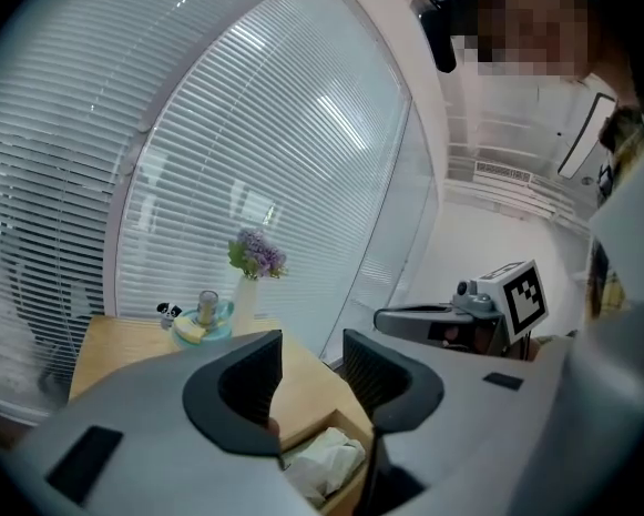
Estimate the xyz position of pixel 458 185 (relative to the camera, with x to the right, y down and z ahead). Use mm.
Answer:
(2131, -1097, 2072)

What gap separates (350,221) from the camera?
31.92 inches

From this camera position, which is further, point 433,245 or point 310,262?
point 433,245

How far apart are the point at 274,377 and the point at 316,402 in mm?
348

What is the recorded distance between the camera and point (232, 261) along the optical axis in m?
0.363

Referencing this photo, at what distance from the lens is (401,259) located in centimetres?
161.1

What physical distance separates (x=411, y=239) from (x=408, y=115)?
117.0 centimetres

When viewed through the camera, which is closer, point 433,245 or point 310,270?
point 310,270

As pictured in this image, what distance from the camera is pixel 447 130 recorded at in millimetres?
1768

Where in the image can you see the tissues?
[322, 462]

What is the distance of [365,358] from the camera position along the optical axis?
0.276ft

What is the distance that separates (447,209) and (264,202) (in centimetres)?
310.0

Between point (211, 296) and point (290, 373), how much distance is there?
31.4cm

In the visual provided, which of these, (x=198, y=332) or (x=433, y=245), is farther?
(x=433, y=245)

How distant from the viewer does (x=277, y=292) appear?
628mm

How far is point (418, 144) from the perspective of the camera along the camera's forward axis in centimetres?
115.1

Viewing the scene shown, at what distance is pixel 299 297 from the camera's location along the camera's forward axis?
2.385 ft

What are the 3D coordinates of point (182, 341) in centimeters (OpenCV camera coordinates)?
(-20.0, 12.3, 18.5)
